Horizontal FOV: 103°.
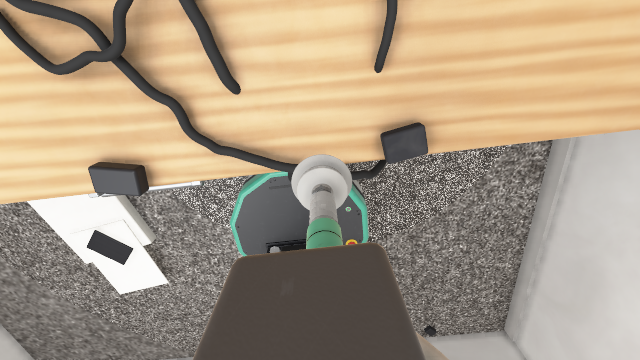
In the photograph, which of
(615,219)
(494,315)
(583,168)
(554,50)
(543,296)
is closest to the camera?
(554,50)

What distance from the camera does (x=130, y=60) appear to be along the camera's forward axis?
13.30 inches

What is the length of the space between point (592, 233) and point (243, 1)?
1.435m

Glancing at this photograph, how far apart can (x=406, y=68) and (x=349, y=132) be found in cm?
11.2

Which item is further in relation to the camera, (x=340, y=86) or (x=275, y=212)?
(x=275, y=212)

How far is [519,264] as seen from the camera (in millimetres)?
1422

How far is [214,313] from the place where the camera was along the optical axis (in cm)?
4.1

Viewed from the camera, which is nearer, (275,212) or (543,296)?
(275,212)

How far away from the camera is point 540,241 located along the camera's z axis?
126.3cm

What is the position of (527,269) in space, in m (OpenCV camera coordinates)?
(1.107, 0.477, 1.374)

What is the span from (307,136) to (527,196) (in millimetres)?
1345

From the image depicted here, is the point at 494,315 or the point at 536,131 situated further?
the point at 494,315

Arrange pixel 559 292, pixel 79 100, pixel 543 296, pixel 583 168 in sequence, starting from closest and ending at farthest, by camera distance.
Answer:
pixel 79 100 < pixel 583 168 < pixel 559 292 < pixel 543 296

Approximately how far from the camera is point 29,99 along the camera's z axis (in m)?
0.358

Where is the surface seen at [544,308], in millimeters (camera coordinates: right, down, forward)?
(1145, 655, 1313)

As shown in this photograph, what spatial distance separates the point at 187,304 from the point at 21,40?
158.8 centimetres

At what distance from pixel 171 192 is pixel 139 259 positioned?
0.417 metres

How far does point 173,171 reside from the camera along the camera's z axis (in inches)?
15.89

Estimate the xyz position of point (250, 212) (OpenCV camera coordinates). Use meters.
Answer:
(-0.266, 0.124, 0.984)

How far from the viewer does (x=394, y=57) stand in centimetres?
33.8

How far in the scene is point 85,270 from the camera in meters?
1.425

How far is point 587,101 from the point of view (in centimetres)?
36.2

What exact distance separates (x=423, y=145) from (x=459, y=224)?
44.72 inches
